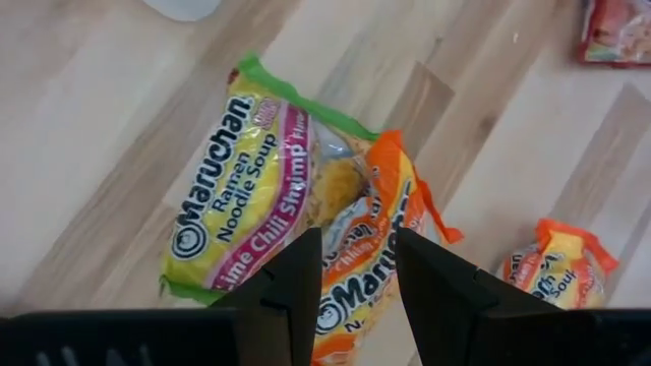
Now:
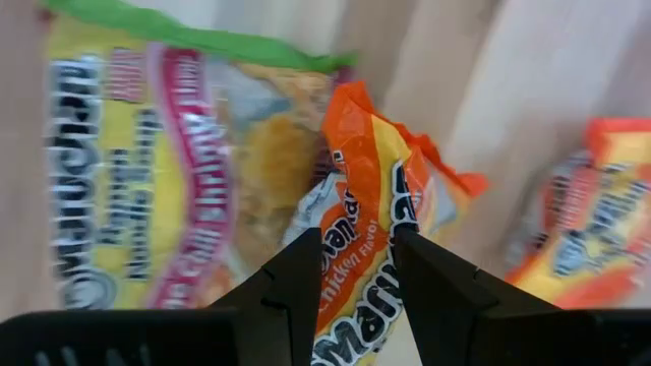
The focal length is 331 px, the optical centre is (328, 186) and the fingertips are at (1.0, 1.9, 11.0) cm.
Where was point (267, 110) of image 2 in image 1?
[339, 154]
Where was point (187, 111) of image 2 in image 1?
[294, 141]
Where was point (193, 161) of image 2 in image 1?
[289, 172]
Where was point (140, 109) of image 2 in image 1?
[266, 133]
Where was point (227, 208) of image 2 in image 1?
[298, 208]
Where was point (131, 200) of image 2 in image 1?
[241, 186]
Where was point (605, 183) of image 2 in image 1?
[547, 266]
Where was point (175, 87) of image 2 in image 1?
[291, 127]
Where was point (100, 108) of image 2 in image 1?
[244, 126]
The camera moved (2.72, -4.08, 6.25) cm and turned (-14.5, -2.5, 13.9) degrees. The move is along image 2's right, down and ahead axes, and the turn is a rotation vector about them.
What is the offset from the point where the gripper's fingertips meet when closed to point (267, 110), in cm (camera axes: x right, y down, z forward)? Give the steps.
Match in image 1: (339, 154)
Lens distortion: small
With the camera's turn undone = (339, 154) rotated by (14.5, 2.5, -13.9) degrees = (335, 62)
Disparity in x = 335 − 267 = 68 px
Pixels from centre = 335 − 328 = 7 px
Depth = (focal length × move right − pixels from centre × move ahead) / disparity = (331 × 2.72 − 7 × 6.25) / 68 = (900.32 − 43.75) / 68 = 856.57 / 68 = 12.6 cm
Right of the camera = (x − centre x) × depth / focal length = (267 − 328) × 12.6 / 331 = -2.3 cm
Down from the camera = (y − centre y) × depth / focal length = (110 − 186) × 12.6 / 331 = -2.9 cm
From the fingertips = (right, down, depth) − fingertips = (-2.3, -2.9, 12.6) − (1.0, 1.9, 11.0) = (-3.3, -4.8, 1.6) cm
Between the fingers? no
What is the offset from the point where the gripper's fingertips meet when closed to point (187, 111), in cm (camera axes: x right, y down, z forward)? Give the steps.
Match in image 1: (294, 141)
Lens distortion: small
With the camera's turn undone = (294, 141) rotated by (14.5, 2.5, -13.9) degrees = (286, 61)
Disparity in x = 286 − 187 = 99 px
Pixels from centre = 286 − 328 = -42 px
Depth = (focal length × move right − pixels from centre × move ahead) / disparity = (331 × 2.72 − (-42) × 6.25) / 99 = (900.32 − (-262.5)) / 99 = 1162.82 / 99 = 11.7 cm
Right of the camera = (x − centre x) × depth / focal length = (187 − 328) × 11.7 / 331 = -5.0 cm
Down from the camera = (y − centre y) × depth / focal length = (111 − 186) × 11.7 / 331 = -2.7 cm
From the fingertips = (right, down, depth) − fingertips = (-5.0, -2.7, 11.7) − (1.0, 1.9, 11.0) = (-6.0, -4.6, 0.7) cm
Between the fingers? no
